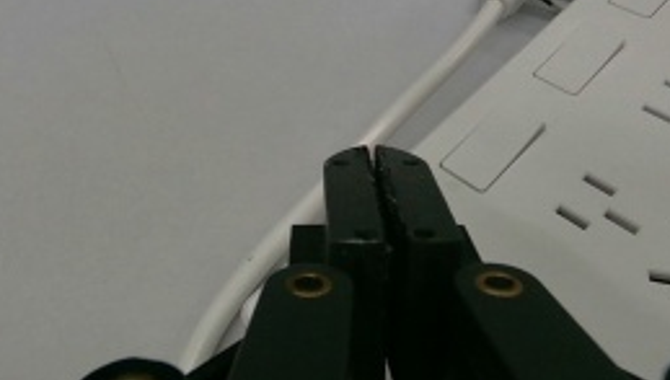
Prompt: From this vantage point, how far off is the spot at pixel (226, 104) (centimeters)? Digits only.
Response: 19.9

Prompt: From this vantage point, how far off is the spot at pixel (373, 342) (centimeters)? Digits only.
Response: 7.8

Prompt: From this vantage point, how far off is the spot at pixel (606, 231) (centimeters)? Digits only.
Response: 13.2

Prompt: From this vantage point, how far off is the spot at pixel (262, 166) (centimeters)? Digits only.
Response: 18.1

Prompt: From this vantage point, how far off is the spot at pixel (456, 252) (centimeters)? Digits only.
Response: 7.5

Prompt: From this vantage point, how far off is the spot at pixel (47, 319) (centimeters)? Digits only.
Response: 15.6

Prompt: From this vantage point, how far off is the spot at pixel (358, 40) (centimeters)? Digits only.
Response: 21.4

